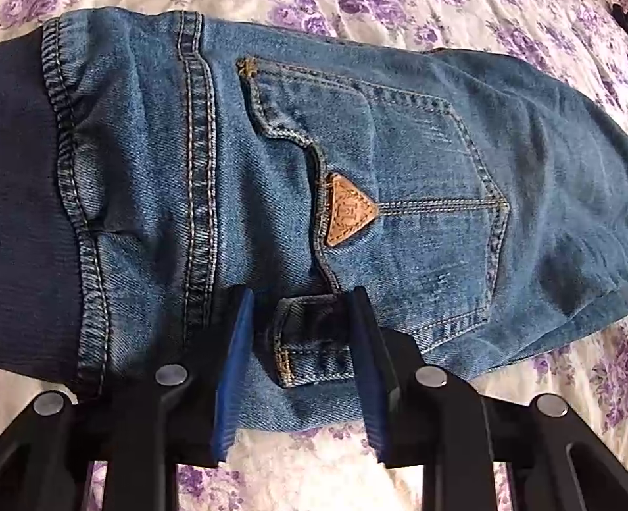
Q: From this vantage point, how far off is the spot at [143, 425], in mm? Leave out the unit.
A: 64
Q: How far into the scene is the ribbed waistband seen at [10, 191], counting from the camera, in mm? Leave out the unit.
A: 93
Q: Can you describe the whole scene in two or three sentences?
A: A blue denim garment with a stitched pocket, a small brown triangular patch and a dark ribbed band lies on a pale fabric with purple flowers. Two black gripper jaws with blue inner pads reach in from the bottom of the view.
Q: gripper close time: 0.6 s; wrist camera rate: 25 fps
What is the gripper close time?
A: 0.6 s
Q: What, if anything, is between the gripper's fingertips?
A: A denim belt loop on the garment is between the open fingertips.
